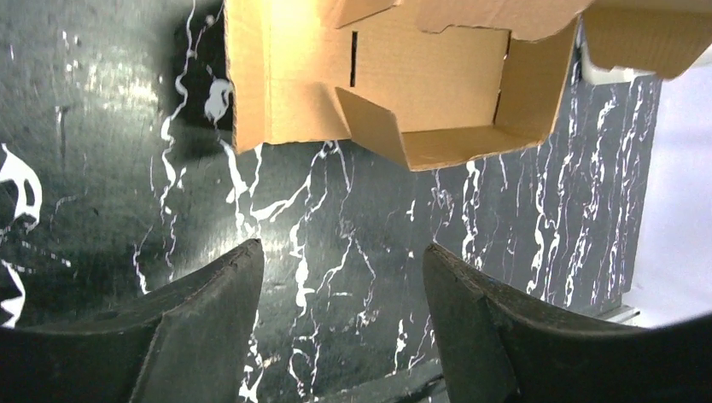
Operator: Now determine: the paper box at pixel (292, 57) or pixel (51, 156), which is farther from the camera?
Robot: The paper box at pixel (292, 57) is further.
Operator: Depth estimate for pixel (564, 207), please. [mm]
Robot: Maybe 456 millimeters.
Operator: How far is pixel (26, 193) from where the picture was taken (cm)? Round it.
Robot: It's 14 centimeters away.
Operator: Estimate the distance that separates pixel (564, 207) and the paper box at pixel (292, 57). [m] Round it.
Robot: About 0.40 meters.
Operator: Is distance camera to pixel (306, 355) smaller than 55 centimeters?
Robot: Yes.
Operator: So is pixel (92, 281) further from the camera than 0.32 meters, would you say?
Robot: No.
